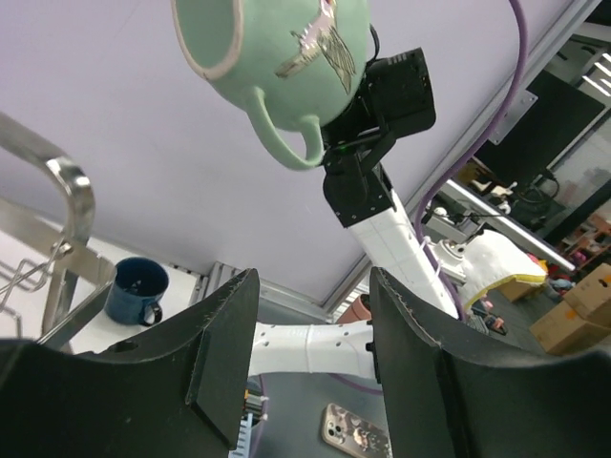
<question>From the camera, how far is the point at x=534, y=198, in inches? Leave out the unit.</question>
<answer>173.8</answer>
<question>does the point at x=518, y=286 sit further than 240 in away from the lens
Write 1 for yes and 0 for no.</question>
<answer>0</answer>
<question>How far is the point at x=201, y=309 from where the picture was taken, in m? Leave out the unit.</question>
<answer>0.100</answer>
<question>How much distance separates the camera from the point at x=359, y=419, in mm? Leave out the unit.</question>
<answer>715</answer>
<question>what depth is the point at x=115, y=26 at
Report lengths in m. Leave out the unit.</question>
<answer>0.582</answer>
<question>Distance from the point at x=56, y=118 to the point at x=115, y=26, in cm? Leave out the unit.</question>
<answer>20.8</answer>
